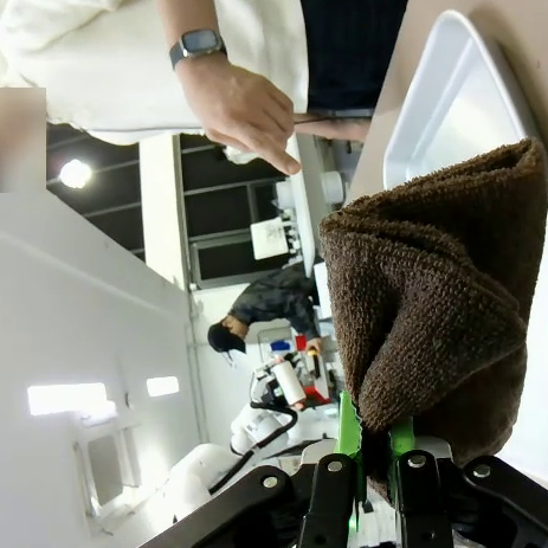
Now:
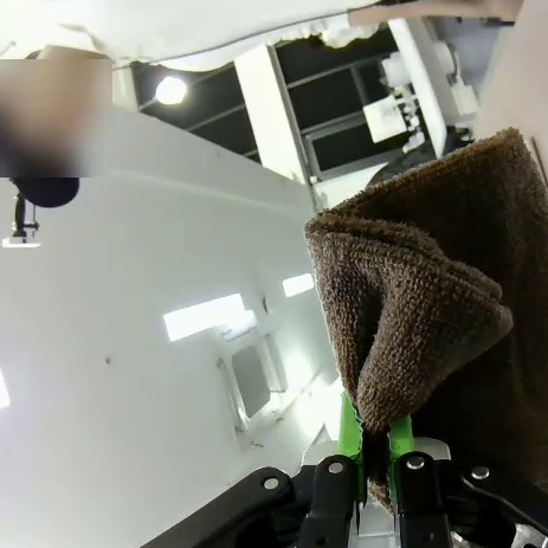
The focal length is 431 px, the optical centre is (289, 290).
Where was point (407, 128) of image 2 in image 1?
[289, 250]
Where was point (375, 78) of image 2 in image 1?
[268, 199]
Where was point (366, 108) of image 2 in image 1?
[253, 226]
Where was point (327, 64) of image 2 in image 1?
[226, 178]
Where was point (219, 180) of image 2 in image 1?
[102, 270]
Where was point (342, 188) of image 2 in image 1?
[219, 300]
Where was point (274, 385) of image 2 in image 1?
[127, 479]
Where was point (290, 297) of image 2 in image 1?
[153, 397]
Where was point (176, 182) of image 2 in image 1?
[62, 262]
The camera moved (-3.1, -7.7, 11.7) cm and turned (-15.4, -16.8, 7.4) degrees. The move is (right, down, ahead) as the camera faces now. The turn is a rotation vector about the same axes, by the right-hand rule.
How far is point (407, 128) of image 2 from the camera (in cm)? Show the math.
In image 1: (289, 250)
Lens distortion: too large to triangulate
Depth by eye ≈ 483.4 cm
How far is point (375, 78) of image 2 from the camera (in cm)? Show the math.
In image 1: (268, 199)
Lens distortion: too large to triangulate
Depth by eye ≈ 526.2 cm
